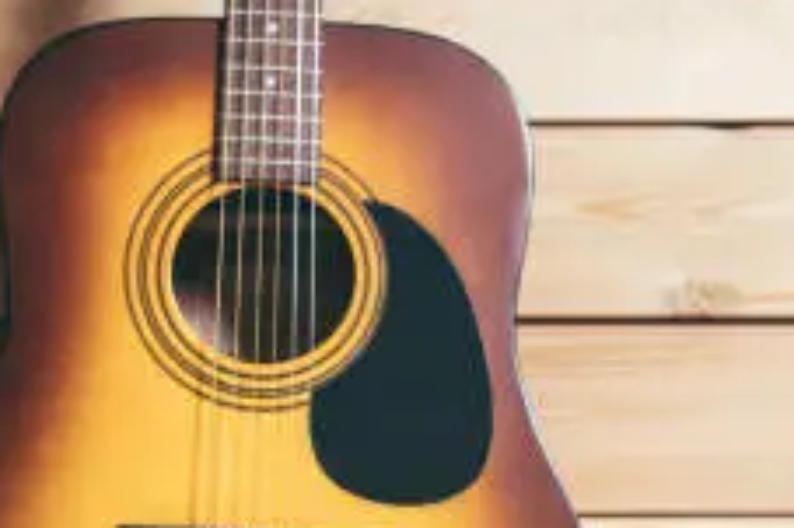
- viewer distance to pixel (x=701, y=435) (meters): 1.80
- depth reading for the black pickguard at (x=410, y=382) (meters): 1.62
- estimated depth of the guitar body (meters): 1.62
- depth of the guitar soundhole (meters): 1.66
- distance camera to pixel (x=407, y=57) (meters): 1.65
